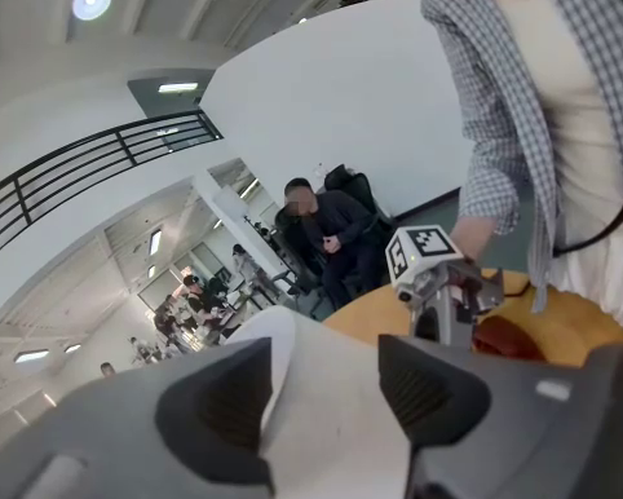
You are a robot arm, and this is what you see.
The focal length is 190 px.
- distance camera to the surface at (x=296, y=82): 1.80 m
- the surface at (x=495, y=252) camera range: 1.15 m
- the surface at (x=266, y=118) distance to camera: 2.23 m
